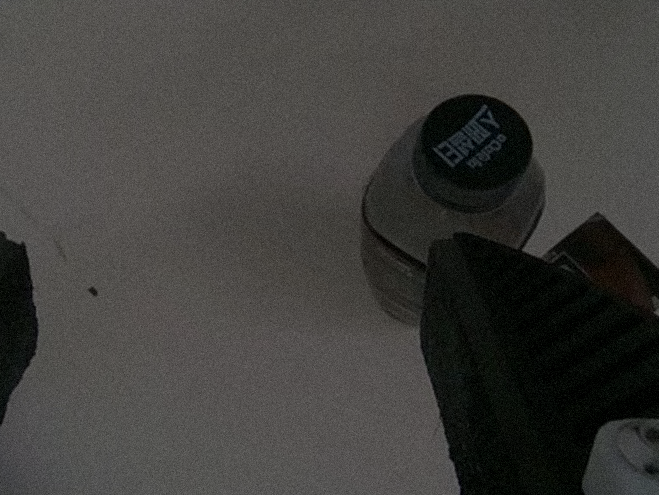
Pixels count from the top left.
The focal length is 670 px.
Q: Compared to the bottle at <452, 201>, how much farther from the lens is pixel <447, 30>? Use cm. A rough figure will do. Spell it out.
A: twenty centimetres
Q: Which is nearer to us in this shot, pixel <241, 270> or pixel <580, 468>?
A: pixel <580, 468>
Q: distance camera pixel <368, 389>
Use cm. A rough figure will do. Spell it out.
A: thirty-seven centimetres
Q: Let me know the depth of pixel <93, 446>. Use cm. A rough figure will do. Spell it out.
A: thirty-six centimetres
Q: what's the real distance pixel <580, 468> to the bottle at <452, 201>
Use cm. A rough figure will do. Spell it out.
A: seventeen centimetres
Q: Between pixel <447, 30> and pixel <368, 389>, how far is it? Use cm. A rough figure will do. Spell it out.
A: twenty-four centimetres
